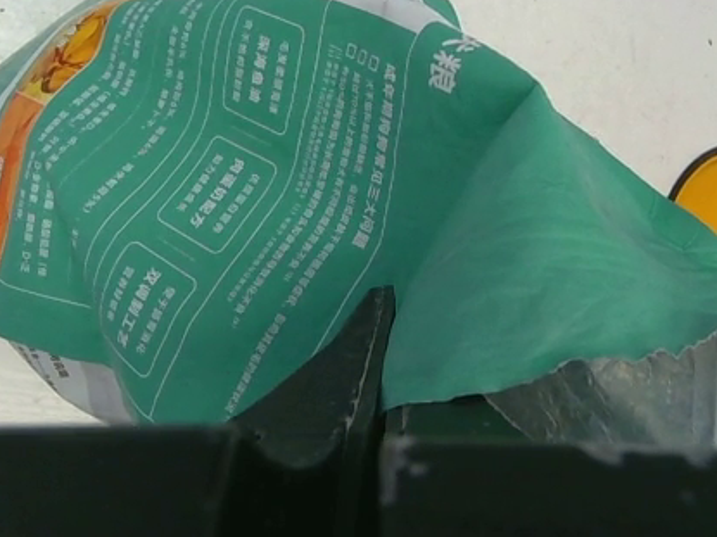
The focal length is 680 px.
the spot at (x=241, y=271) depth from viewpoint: 17 centimetres
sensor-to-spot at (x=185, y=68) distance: 19 centimetres
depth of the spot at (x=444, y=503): 3 centimetres
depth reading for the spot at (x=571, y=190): 12 centimetres
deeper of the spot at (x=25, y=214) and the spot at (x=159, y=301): The spot at (x=25, y=214)
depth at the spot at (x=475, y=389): 9 centimetres
